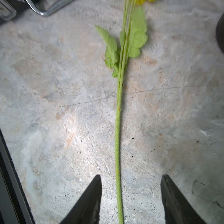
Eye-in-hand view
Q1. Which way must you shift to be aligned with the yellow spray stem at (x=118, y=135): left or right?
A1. left

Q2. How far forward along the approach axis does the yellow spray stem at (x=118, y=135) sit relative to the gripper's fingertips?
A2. 3.8 inches

